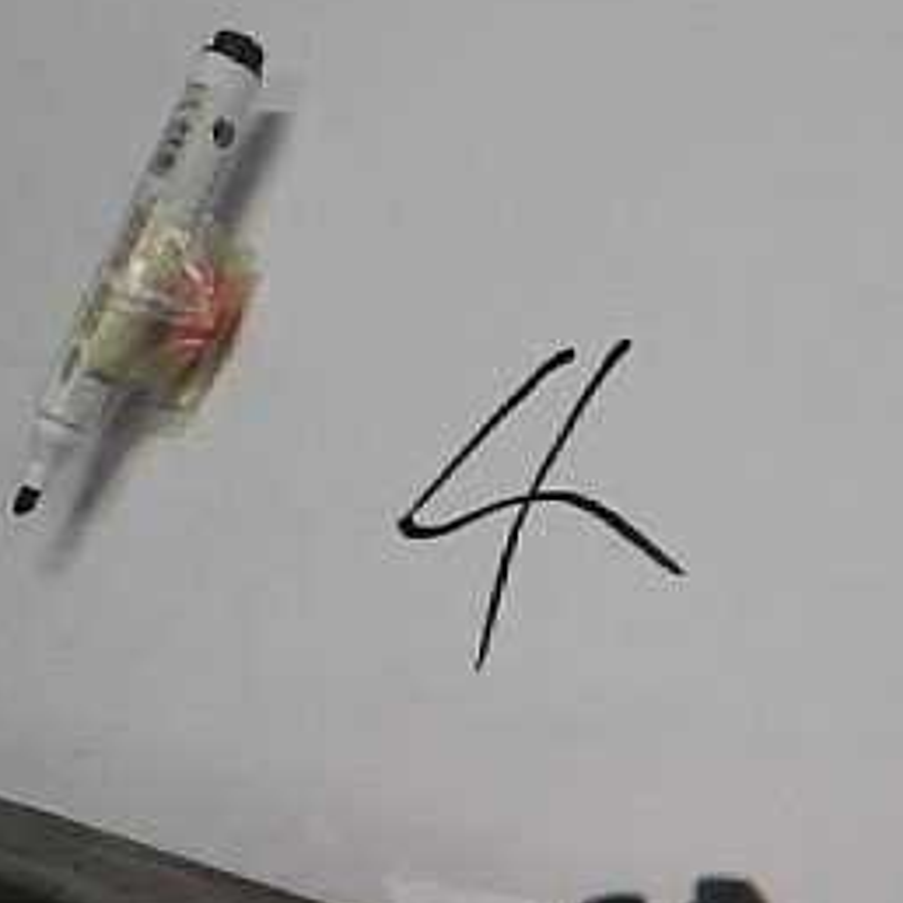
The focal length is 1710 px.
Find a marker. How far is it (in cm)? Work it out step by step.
Location: (176, 190)
Edge pixels: (57, 469), (243, 35)
Apparent size = sqrt((243 - 57)^2 + (469 - 35)^2) = 472 px
Real size ≈ 12.2 cm
Distance from the camera = focal length * real size / apparent size = 1710 * 12.2 / 472 = 44.2 cm
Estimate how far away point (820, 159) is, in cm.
36.0
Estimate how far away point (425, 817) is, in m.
0.363
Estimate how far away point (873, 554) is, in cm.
32.8
